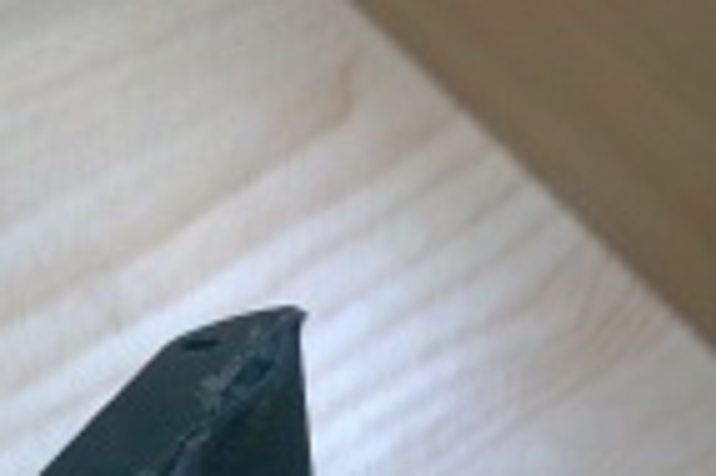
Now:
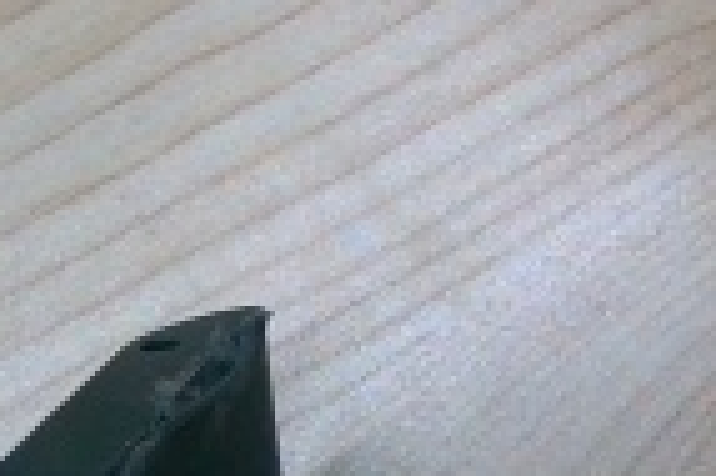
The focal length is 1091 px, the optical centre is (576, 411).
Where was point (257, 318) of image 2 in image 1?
on the gripper
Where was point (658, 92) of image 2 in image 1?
[467, 412]
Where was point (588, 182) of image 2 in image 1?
out of view
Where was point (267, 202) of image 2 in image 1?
out of view
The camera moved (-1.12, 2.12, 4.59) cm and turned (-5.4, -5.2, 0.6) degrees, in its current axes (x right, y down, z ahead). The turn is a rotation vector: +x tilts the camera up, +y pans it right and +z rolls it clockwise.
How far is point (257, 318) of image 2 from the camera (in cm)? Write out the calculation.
Match in image 1: it moves with the camera, so can't triangulate
Depth by eye ~ 9.0 cm
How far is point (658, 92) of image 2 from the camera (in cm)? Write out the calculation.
Match in image 1: (467, 412)
Lens distortion: small
With the camera's turn undone = (467, 412) rotated by (5.4, 5.2, -0.6) degrees = (566, 310)
Parallax in y = 310 - 92 = 218 px
Pixels from centre = 310 - 411 = -101 px
Depth = (focal length * move down - pixels from centre * move ahead) / parallax = (1091 * 2.12 - (-101) * 4.59) / 218 = (2312.92 - (-463.59)) / 218 = 2776.51 / 218 = 12.7 cm
